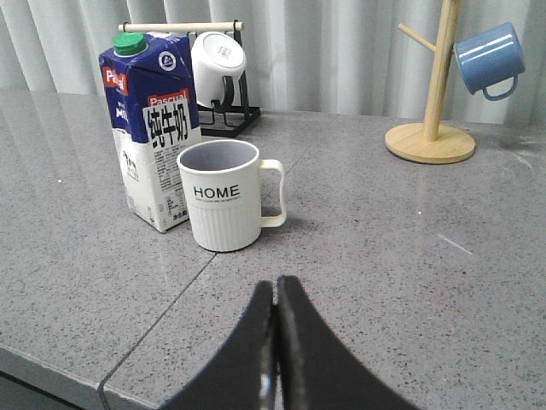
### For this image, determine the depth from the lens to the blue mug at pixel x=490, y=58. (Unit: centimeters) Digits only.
53

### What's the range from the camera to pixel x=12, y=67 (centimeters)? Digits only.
113

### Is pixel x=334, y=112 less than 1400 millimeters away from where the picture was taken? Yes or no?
yes

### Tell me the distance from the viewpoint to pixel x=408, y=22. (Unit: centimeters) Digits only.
72

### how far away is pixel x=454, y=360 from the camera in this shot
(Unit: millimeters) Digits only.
312

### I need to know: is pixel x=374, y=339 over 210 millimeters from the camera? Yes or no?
yes

